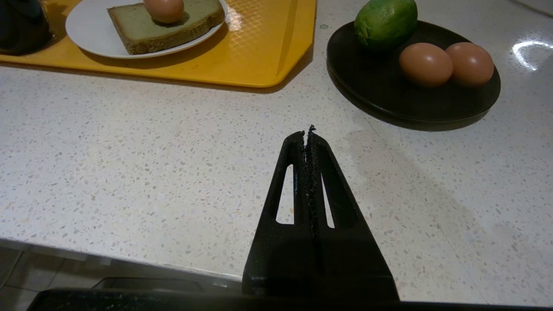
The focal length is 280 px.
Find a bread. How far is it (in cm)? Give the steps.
Pixel: (148, 37)
Edges: (117, 32), (224, 15)
Span in pixels = sqrt((224 - 117)^2 + (32 - 15)^2) = 108 px
Physical span ≈ 12.9 cm
Depth = focal length * physical span / span in pixels = 280 * 12.9 / 108 = 33.4 cm
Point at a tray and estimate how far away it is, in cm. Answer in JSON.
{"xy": [250, 54], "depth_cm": 34.1}
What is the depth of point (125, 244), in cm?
21.0
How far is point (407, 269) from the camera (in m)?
0.207
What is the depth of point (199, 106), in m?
0.294
